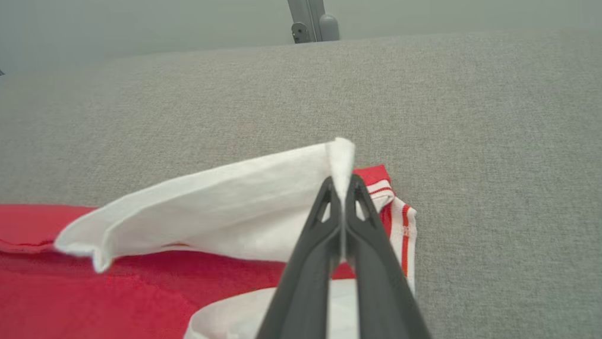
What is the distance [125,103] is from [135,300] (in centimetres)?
22.4

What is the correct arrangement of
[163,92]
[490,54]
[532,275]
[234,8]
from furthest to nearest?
[234,8], [163,92], [490,54], [532,275]

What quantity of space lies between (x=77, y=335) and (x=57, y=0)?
838 mm

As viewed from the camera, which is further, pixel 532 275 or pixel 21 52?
pixel 21 52

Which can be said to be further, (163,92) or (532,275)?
(163,92)

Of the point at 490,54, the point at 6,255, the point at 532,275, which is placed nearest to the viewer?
the point at 532,275

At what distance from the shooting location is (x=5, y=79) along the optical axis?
1.532 ft

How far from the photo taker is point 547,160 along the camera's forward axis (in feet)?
0.610

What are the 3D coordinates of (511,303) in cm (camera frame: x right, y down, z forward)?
(11.2, 7.2, 14.6)

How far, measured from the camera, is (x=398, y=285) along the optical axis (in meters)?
0.062

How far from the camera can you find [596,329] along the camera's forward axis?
131mm

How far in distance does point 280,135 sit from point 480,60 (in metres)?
0.205

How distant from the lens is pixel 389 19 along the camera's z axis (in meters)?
0.592

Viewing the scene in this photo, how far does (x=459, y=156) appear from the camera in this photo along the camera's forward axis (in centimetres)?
20.2

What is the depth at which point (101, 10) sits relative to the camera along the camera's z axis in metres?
0.704

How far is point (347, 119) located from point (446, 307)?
15.4 centimetres

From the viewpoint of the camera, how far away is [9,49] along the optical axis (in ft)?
2.807

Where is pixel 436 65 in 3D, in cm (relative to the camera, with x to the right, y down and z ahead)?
(13.1, -10.1, 26.9)

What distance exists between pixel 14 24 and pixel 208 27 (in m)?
0.539

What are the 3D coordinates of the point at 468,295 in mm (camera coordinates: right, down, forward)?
(92, 69, 153)

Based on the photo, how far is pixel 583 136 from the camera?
19.1cm

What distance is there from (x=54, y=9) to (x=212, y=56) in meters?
0.654

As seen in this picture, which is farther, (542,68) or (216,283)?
(542,68)
